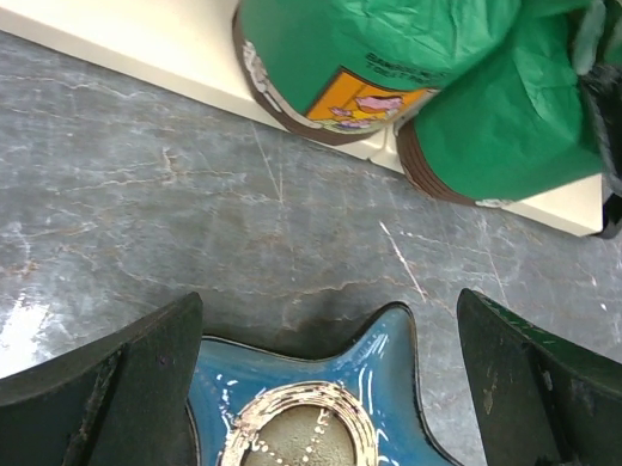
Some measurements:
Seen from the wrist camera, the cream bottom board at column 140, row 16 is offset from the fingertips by 10 centimetres to the left.
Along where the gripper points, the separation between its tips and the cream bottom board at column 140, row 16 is 18 centimetres.
